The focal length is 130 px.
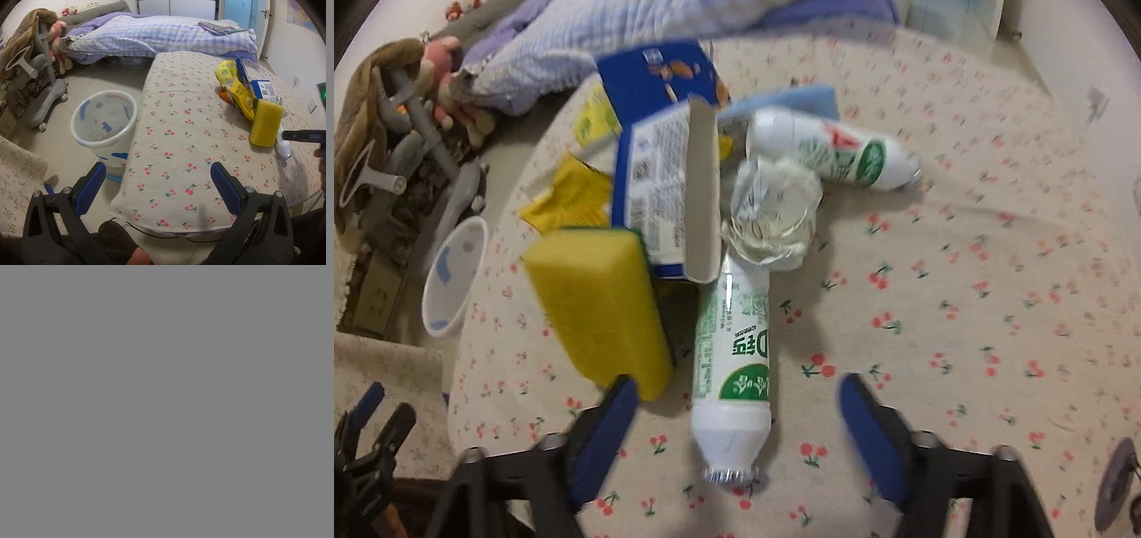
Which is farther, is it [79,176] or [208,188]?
[79,176]

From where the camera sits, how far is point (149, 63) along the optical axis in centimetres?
99.4

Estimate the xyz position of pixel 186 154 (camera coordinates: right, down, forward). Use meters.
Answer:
(0.047, 0.043, 0.203)

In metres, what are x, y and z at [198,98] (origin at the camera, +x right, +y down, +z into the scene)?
(0.098, -0.071, 0.284)

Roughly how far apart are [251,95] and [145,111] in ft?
0.830

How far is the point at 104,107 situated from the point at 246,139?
40.6 centimetres

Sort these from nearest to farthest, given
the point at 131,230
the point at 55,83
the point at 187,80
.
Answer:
the point at 187,80, the point at 131,230, the point at 55,83

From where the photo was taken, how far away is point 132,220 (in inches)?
6.08

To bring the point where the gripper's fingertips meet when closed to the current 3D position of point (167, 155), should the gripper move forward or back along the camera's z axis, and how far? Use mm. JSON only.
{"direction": "forward", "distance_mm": 76}

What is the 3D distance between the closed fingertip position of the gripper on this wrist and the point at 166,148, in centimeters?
8.5

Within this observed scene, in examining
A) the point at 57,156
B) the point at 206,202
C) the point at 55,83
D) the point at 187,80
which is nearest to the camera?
the point at 206,202

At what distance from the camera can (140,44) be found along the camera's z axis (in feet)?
1.950

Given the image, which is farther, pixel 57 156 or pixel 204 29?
pixel 57 156

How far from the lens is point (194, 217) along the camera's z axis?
0.466ft

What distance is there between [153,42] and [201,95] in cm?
49.5

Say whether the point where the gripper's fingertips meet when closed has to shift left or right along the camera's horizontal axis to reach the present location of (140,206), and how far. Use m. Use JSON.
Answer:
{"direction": "left", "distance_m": 0.026}

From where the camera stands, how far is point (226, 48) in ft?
1.311

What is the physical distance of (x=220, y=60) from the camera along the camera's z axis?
42.4cm

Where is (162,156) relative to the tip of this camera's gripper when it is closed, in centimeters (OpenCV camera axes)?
(0.8, 1.1, 7.7)

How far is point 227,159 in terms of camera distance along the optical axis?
0.621ft

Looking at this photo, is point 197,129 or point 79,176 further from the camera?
point 79,176

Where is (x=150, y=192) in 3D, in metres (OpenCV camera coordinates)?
(-0.011, 0.098, 0.173)

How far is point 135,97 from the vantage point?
0.789m

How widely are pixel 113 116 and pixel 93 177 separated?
0.361 meters

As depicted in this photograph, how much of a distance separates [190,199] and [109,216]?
1.394ft

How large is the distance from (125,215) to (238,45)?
662mm

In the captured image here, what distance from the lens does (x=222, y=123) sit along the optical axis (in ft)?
0.777
